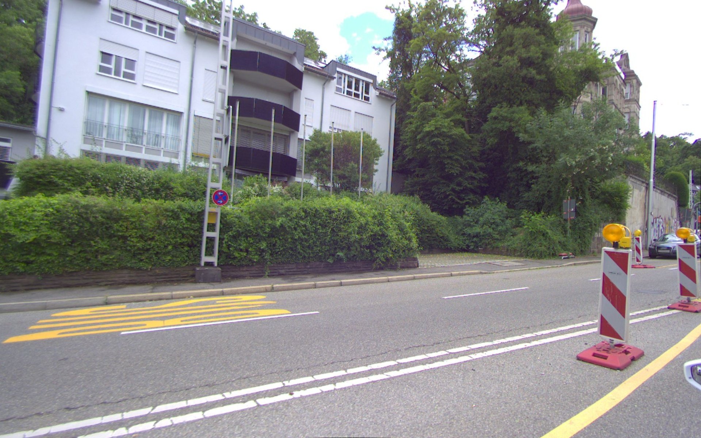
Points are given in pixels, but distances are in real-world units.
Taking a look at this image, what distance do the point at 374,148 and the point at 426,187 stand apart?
434 inches

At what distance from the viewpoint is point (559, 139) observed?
64.5 ft

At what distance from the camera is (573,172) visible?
2058 centimetres

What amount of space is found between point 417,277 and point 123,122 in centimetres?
1794

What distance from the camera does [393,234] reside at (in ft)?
42.4

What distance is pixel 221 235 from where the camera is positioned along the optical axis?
10.3 metres

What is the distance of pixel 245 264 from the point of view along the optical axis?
10555 mm

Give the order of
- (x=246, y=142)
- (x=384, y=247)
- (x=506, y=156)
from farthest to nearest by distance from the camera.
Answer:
1. (x=506, y=156)
2. (x=246, y=142)
3. (x=384, y=247)

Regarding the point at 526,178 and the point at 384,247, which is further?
the point at 526,178

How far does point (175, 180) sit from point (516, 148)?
65.8ft

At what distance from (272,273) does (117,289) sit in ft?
12.7

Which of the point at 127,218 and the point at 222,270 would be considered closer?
the point at 127,218

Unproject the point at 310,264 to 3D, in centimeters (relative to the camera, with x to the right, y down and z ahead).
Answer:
(-138, 130, 1152)

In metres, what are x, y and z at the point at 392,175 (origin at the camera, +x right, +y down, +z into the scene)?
(3.62, -4.06, 32.84)

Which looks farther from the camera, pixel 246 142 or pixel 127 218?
pixel 246 142

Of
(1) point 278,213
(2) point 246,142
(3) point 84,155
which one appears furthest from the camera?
(2) point 246,142

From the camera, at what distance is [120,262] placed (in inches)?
356

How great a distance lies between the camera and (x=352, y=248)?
12.3m

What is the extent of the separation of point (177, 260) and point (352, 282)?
480 cm

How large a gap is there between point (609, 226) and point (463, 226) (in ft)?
31.1

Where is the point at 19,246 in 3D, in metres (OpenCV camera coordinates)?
(-7.79, 0.57, 8.40)

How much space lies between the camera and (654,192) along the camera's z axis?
2721cm

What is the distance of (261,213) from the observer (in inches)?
425
